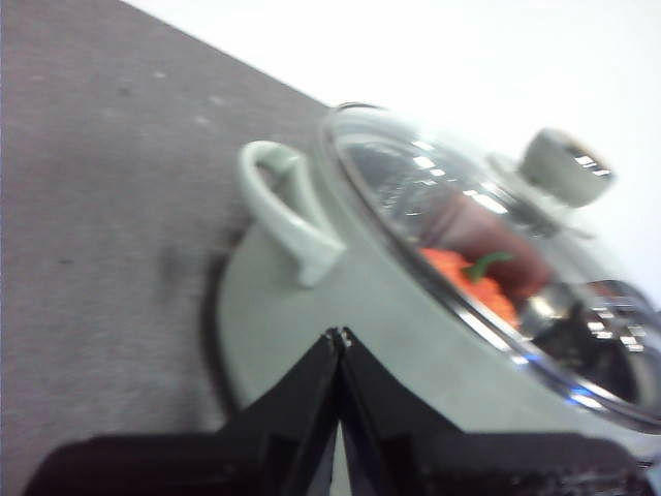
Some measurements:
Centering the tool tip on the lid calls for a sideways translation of 11.0 cm to the right.
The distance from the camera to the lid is 34.6 cm.
